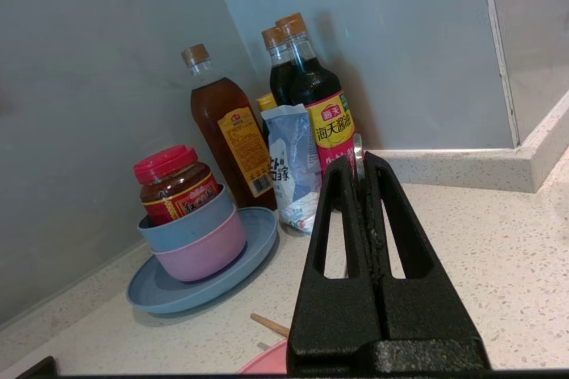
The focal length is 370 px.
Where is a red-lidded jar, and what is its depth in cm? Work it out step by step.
Location: (176, 179)
Edges: (140, 198), (207, 166)
Size in pixels = sqrt((207 - 140)^2 + (198 - 166)^2) = 74 px
Real size ≈ 8.4 cm
Distance from the camera = focal length * real size / size in pixels = 370 * 8.4 / 74 = 42.0 cm
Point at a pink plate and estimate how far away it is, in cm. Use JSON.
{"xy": [262, 362], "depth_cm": 29.9}
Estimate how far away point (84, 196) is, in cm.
50.3
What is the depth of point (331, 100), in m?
0.446
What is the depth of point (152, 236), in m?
0.419
